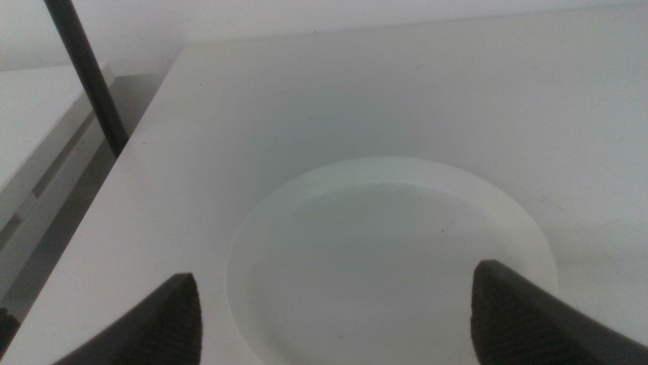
> Align with the white bowl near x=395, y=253: left or right?
[1] left
[2] right
[2]
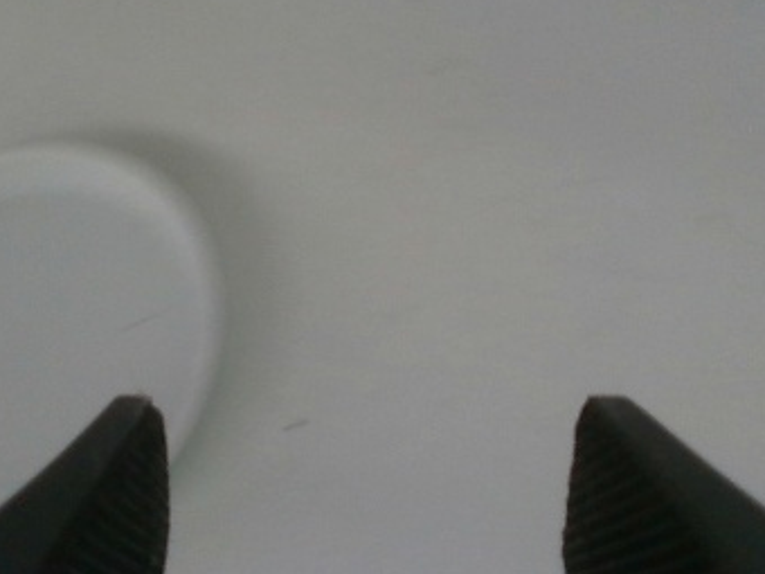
> Align with the bowl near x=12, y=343: left or right?
[1] left
[2] right
[1]
